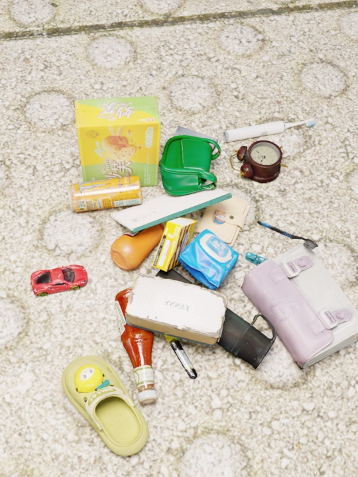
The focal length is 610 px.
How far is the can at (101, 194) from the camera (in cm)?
123.0
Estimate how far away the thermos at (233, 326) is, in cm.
111.1
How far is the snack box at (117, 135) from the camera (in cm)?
120.6
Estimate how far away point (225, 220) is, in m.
1.24
